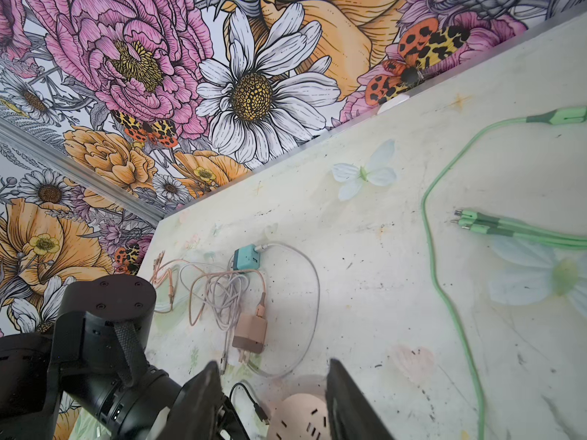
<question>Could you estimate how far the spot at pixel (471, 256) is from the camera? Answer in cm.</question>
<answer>26.5 cm from the camera.</answer>
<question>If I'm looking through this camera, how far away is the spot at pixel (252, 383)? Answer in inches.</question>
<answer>I'd estimate 13.1 in.</answer>
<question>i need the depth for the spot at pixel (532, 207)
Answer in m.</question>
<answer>Somewhere near 0.257 m.</answer>
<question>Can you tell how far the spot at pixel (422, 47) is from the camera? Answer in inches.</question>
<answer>Estimated at 16.0 in.</answer>
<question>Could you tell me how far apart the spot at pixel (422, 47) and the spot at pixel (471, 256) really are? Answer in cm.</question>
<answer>Close to 31.4 cm.</answer>
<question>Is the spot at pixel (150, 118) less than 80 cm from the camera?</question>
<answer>yes</answer>
